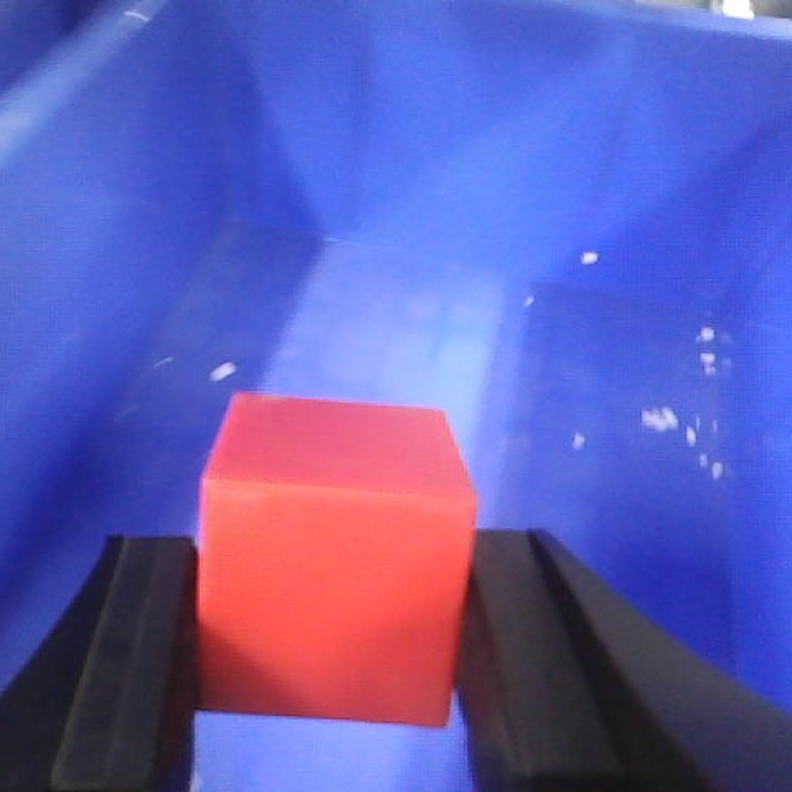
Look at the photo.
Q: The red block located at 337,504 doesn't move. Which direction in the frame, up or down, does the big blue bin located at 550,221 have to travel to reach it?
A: Down
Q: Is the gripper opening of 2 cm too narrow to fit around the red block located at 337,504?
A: Yes
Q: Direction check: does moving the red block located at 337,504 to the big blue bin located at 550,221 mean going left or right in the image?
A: Right
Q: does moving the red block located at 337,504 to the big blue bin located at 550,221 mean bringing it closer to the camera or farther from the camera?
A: Farther
